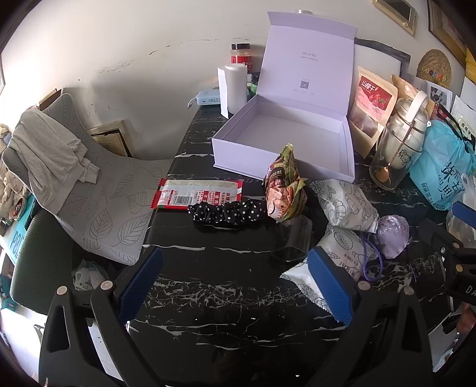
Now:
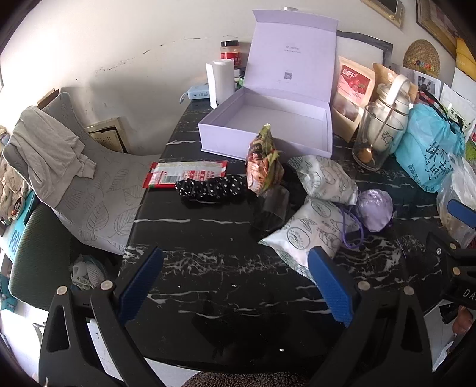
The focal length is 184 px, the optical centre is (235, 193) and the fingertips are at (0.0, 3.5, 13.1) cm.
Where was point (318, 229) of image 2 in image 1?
[341, 263]
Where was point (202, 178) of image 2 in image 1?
[217, 200]
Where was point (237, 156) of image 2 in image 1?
[253, 175]
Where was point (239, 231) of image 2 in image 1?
[258, 261]
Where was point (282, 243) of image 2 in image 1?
[304, 278]
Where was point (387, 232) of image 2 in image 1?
[401, 256]
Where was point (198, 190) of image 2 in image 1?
[214, 216]
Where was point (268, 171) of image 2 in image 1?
[292, 201]
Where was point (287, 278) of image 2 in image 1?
[306, 309]
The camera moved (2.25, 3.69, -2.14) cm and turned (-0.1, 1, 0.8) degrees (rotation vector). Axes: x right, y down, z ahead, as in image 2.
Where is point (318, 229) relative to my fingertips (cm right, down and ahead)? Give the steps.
Match in image 1: (341, 263)
Lens distortion: too large to triangulate
Depth by eye ~ 20.2 cm
Right of the camera ~ 10.0 cm
Down from the camera ~ 4.4 cm
Offset = (right, down, depth) - fingertips = (10.0, 4.4, 20.2) - (0.0, 3.5, 13.1) = (10.0, 0.9, 7.1) cm
Between the fingers? no
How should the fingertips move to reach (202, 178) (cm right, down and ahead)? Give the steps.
Match in image 1: (217, 200)
Lens distortion: small
With the camera's turn undone = (217, 200) rotated by (0.1, -1, -0.8) degrees = (214, 200)
Shift in y = 200 - 178 = 22 px
Pixels from centre = 200 - 193 = 7 px
Depth = (focal length * move down - pixels from centre * move ahead) / shift = (184 * 3.69 - 7 * (-2.14)) / 22 = (678.96 - (-14.98)) / 22 = 693.94 / 22 = 31.5 cm
Right of the camera ~ -5.8 cm
Down from the camera ~ -2.6 cm
Offset = (right, down, depth) - fingertips = (-5.8, -2.6, 31.5) - (0.0, 3.5, 13.1) = (-5.8, -6.1, 18.4) cm
Between the fingers? no
